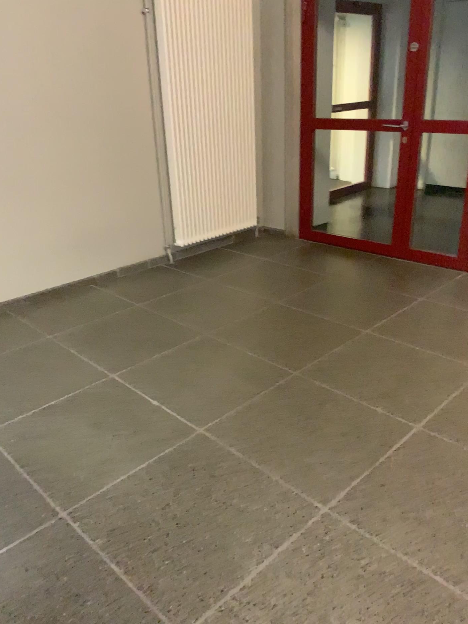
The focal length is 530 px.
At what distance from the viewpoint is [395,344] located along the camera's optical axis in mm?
3085

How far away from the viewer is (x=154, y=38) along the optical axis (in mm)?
3964

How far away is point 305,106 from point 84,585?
4.16 metres

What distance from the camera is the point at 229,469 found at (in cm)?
215

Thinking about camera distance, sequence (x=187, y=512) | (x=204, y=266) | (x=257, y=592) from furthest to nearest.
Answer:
(x=204, y=266), (x=187, y=512), (x=257, y=592)

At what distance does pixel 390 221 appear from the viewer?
4.80 m

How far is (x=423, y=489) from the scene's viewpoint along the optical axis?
2.00 m

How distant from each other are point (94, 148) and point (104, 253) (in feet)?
2.67

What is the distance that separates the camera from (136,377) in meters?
2.86

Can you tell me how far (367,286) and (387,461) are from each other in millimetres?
1979

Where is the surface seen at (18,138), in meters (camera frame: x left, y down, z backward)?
(1.44, -1.16, -3.54)

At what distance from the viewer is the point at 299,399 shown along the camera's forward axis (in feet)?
8.56

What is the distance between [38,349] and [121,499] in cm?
147

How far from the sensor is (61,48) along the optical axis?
358 cm

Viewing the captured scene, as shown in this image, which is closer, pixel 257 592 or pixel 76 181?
pixel 257 592

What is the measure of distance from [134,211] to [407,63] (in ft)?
7.79

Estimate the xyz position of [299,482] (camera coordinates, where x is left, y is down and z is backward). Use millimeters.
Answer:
(-256, 660, -2071)

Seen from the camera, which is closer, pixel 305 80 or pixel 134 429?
pixel 134 429

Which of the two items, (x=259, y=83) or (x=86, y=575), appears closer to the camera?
(x=86, y=575)

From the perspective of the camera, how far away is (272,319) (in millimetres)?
3473

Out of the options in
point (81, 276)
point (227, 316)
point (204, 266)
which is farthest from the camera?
point (204, 266)

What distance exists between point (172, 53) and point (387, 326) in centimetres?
266

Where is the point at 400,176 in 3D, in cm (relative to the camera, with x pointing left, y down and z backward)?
(-130, -106, -415)
